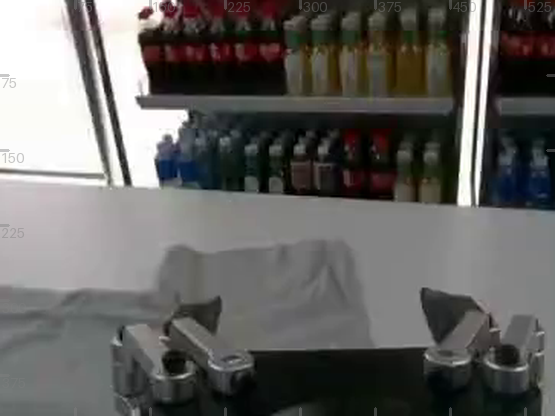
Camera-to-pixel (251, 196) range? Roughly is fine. 62 cm
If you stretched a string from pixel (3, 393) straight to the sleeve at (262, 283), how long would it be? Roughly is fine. 21 cm
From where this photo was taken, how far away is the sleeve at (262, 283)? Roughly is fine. 45 cm
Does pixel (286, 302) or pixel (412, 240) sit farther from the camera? pixel (412, 240)
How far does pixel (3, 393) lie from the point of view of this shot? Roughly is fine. 36 cm
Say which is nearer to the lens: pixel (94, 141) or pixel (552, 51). pixel (552, 51)
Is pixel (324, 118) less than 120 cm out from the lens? no
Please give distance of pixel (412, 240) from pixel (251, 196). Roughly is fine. 21 cm
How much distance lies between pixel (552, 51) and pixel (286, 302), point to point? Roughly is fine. 101 cm
